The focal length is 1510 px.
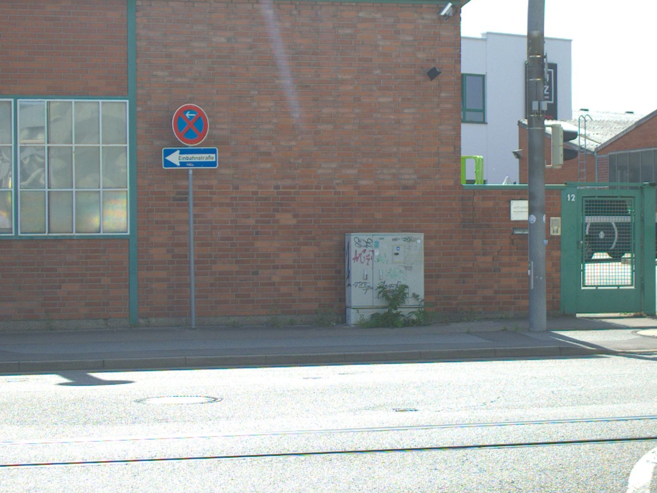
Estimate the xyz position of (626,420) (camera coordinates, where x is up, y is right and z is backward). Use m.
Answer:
(-1.33, 2.29, -11.67)

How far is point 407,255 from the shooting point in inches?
885

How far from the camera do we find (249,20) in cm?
2240

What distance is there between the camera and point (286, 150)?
73.9 ft

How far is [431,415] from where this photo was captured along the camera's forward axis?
12.7 meters

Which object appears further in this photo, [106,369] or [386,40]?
[386,40]

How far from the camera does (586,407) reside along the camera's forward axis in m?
12.9

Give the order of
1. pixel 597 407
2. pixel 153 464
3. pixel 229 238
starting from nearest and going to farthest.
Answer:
pixel 153 464 → pixel 597 407 → pixel 229 238

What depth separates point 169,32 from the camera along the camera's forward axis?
22155 millimetres

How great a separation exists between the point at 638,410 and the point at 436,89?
11028 mm

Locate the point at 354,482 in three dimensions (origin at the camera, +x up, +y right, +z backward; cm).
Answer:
(-138, 15, -891)

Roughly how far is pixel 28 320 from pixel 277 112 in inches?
187

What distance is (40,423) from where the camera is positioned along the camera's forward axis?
12230mm

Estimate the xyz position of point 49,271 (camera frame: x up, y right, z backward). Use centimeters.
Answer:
(-36, -403, -2184)

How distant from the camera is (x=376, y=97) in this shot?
2279 cm

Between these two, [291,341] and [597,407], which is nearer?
[597,407]

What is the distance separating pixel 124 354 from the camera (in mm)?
19126

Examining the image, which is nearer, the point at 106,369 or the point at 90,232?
the point at 106,369

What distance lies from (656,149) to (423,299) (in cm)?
2746

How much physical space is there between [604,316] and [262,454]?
579 inches

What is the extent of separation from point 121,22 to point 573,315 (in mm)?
8189

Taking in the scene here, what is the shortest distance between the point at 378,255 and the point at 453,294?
1.49m

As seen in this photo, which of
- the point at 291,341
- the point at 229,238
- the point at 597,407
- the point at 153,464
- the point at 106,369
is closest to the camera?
the point at 153,464
